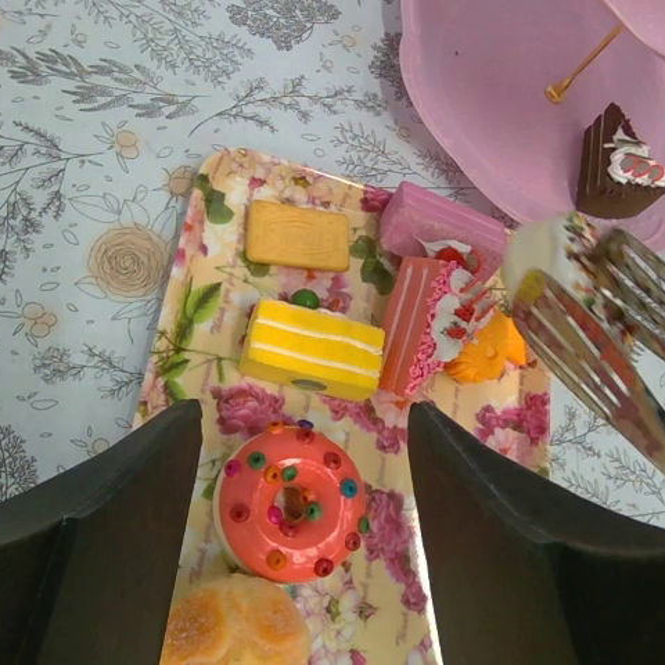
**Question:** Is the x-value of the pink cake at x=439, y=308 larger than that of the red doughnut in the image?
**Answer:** yes

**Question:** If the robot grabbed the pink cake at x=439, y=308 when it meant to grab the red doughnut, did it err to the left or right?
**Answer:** right

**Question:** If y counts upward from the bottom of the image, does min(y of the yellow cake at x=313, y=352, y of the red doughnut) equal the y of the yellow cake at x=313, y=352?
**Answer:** no

